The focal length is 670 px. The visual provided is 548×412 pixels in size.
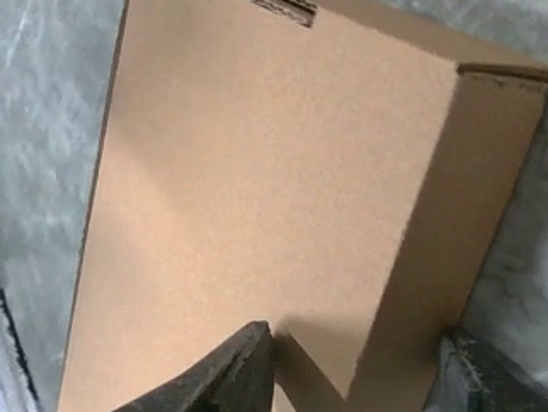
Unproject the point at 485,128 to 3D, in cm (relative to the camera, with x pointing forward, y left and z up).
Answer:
(11.9, -3.8, 1.4)

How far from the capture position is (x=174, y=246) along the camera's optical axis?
18.5cm

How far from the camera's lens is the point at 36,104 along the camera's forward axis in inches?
15.24

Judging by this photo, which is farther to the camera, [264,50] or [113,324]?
[113,324]

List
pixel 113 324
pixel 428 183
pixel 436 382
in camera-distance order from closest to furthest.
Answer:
1. pixel 428 183
2. pixel 436 382
3. pixel 113 324

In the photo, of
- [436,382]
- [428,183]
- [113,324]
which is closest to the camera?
[428,183]

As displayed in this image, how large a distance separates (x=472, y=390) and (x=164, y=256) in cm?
10.7

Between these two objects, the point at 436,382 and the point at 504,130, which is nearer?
the point at 504,130

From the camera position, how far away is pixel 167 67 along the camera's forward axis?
188 mm

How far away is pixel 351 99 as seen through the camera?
0.130 meters

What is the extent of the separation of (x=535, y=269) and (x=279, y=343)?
2.24 inches

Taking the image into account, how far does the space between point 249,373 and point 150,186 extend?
0.263 feet

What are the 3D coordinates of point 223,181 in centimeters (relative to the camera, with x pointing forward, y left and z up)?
(16.5, 1.2, 0.6)

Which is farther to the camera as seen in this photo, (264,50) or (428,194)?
(264,50)

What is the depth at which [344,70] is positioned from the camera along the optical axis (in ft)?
0.432

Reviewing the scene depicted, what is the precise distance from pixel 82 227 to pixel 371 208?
0.774 feet

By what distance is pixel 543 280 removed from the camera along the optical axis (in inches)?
5.04

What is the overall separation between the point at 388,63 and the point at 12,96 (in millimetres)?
351

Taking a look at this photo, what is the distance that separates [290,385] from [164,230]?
64 mm

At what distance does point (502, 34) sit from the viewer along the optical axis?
5.43 inches

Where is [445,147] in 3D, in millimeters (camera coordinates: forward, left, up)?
(115, -30, 10)

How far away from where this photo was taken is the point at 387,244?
0.400 feet

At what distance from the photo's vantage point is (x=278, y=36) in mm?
149
